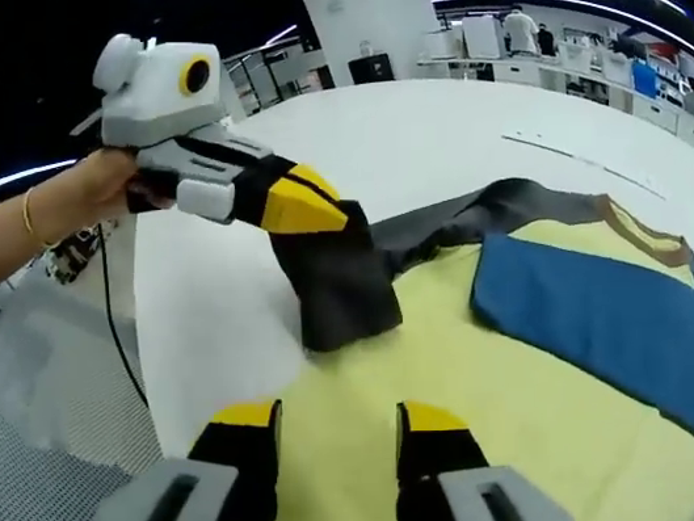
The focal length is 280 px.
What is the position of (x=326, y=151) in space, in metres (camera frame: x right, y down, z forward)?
(-0.037, -0.201, 0.480)

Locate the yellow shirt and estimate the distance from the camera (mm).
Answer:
[476,423], 118 mm

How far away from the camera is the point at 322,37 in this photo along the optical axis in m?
2.46

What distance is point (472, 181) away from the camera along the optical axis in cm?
28.3

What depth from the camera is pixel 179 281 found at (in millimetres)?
309

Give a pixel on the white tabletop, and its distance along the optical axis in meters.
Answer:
(450, 141), 0.380 meters

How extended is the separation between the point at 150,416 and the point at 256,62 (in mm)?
6086

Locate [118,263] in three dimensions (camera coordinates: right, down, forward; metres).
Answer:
(-2.608, -0.003, 2.375)

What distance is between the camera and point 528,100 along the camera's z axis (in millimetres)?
484

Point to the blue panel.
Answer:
(608, 324)

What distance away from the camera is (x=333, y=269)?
16.5 cm

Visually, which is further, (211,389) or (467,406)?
(211,389)

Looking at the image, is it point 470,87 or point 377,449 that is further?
point 470,87

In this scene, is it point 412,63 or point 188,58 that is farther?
point 412,63

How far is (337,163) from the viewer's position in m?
0.42

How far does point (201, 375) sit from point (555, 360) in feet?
0.85

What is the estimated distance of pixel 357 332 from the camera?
0.17 meters

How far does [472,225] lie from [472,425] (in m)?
0.16

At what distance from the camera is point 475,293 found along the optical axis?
0.17 metres

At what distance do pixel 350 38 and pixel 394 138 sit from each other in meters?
2.83
